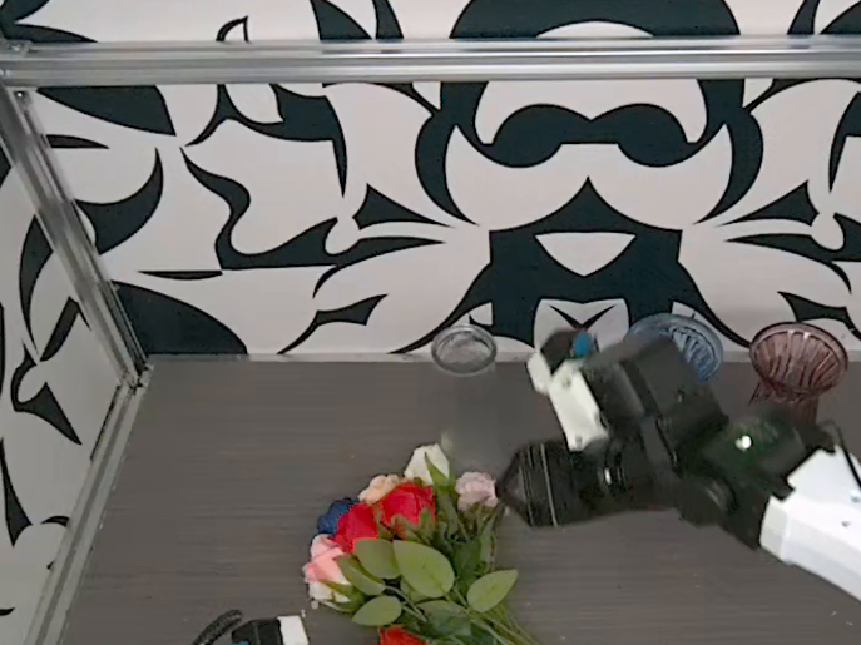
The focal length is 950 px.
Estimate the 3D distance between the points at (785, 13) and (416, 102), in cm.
38.7
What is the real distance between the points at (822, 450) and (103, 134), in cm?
85.9
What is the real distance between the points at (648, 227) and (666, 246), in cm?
3.9
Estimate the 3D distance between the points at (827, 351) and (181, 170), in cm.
74.1
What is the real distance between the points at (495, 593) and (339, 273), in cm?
51.1
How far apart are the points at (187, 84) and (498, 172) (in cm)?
33.9
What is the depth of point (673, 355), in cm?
61.8
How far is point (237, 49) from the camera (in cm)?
96.2
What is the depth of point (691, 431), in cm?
62.3
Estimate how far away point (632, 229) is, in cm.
114.0
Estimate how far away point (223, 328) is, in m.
1.25
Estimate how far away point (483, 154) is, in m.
1.06
